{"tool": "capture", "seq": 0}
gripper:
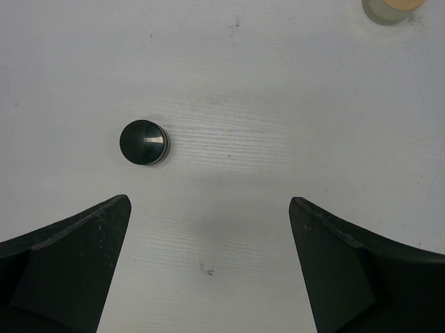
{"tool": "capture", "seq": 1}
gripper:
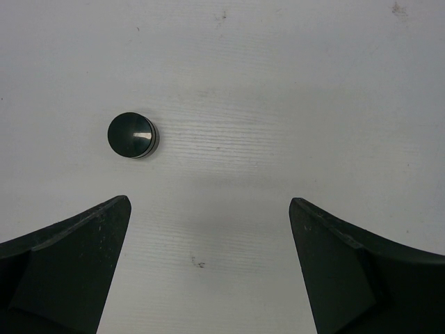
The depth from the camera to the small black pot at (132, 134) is 27 cm.
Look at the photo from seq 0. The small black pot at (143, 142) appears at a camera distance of 27 cm.
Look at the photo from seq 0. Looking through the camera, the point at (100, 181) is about 30 cm away.
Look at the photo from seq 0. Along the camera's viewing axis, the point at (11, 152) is 30 cm out.
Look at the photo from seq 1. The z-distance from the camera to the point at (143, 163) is 30 cm.
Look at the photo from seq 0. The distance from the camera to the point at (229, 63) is 30 cm.
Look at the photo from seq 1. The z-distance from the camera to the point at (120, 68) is 30 cm.
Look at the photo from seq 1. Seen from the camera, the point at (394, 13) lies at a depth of 30 cm.
